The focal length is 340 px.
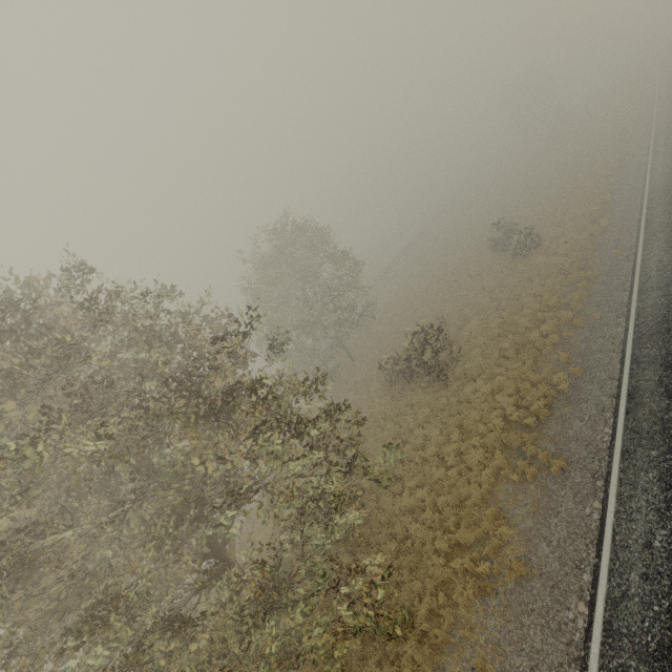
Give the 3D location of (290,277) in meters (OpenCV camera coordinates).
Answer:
(-3.63, -4.63, 26.67)

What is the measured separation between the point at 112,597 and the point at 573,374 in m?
17.5

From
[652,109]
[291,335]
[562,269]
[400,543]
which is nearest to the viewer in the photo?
[400,543]

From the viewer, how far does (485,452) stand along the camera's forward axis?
14648 millimetres

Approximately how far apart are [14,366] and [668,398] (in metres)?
18.2

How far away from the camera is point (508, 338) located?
18891 millimetres

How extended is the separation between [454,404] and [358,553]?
8.43m

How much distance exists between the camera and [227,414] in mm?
8906

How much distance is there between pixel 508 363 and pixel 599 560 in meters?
9.64

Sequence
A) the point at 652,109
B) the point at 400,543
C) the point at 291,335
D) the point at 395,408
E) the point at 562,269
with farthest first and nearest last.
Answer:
the point at 652,109
the point at 291,335
the point at 562,269
the point at 395,408
the point at 400,543

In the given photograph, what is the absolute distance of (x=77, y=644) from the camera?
7.09 m

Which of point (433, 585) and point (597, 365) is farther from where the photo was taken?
point (597, 365)

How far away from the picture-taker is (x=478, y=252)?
34656 millimetres

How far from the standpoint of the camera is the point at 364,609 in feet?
30.0

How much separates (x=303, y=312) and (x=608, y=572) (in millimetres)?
20918

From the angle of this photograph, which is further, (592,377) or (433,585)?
(592,377)

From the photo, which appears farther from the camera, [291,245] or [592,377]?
[291,245]

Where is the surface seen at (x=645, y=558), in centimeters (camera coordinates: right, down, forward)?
(790, 567, 859)

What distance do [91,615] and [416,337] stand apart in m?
17.2
